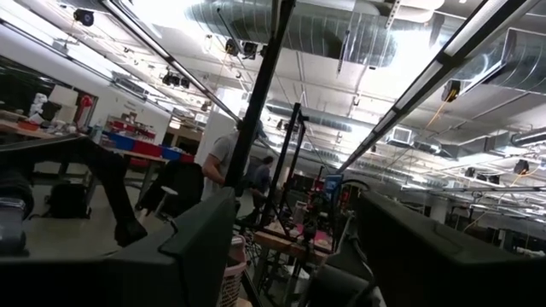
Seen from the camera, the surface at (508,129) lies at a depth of 4.23 metres.
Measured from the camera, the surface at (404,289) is 0.07 metres away.
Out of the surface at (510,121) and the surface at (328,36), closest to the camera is the surface at (328,36).
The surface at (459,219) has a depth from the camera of 5.34 metres.
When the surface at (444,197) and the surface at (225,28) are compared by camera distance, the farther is the surface at (444,197).
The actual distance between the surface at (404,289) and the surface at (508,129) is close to 5.52 metres.
